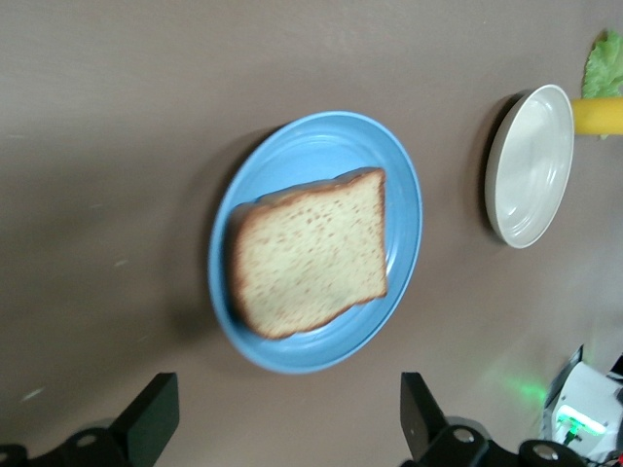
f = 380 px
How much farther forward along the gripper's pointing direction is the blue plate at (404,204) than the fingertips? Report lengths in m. Approx. 0.174m.
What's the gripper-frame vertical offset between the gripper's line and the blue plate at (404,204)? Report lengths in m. Up by 0.076m.
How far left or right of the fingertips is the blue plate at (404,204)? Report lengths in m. Right by 0.089m.
